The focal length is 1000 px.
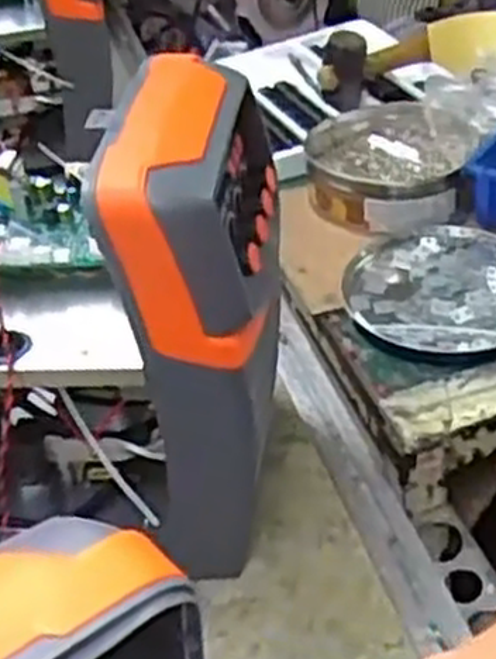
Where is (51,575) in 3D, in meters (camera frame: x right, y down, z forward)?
(-0.064, 0.080, 0.345)

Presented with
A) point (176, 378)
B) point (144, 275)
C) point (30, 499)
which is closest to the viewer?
point (144, 275)

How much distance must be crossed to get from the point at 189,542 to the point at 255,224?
0.790 feet

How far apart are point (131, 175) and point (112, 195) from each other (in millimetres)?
19

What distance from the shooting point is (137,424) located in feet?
2.467

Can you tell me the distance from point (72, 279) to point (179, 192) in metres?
0.177

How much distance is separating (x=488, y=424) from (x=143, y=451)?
0.290 meters

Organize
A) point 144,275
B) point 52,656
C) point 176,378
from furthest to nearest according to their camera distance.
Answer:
point 176,378 > point 144,275 > point 52,656

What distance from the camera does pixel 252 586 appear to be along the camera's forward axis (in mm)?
747

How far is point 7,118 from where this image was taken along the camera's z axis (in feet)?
4.127

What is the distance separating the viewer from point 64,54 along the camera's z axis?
1.189 m

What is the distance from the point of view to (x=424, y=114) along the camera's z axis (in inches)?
45.40

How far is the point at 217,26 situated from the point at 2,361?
2.057 m

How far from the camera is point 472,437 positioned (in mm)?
827

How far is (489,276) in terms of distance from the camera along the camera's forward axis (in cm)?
97.3

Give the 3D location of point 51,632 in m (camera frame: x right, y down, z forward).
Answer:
(-0.061, 0.093, 0.328)

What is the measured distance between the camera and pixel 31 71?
47.12 inches

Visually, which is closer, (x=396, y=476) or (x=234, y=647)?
(x=234, y=647)

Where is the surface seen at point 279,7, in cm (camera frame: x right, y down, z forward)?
(7.6, -78.8, 238.7)

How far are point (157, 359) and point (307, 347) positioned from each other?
341 mm

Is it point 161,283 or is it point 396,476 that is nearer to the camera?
point 161,283

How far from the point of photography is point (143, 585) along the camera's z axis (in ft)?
1.129

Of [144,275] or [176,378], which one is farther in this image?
[176,378]
